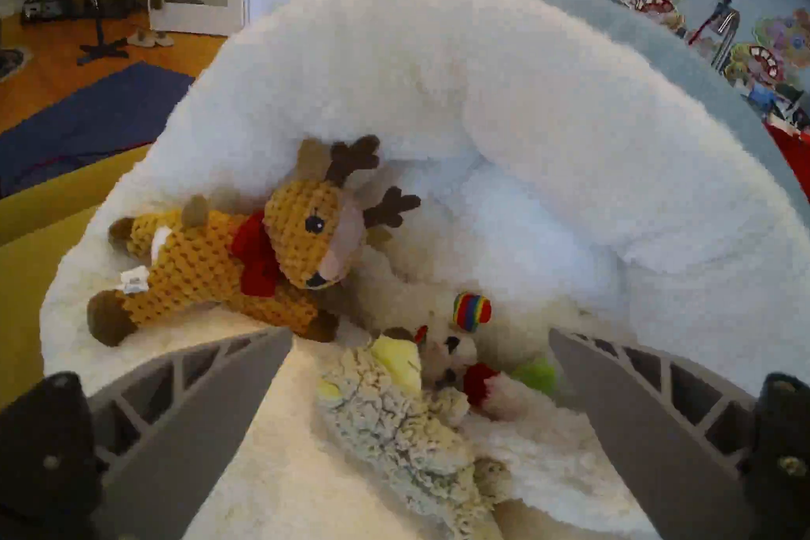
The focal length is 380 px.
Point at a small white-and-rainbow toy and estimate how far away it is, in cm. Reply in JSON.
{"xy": [469, 311], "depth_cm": 30.8}
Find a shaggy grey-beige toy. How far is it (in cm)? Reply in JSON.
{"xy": [404, 436], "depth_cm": 18.0}
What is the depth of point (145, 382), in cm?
6.8
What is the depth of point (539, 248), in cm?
30.3
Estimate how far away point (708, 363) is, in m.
0.176
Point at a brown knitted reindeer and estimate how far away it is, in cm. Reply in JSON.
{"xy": [232, 267], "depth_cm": 22.3}
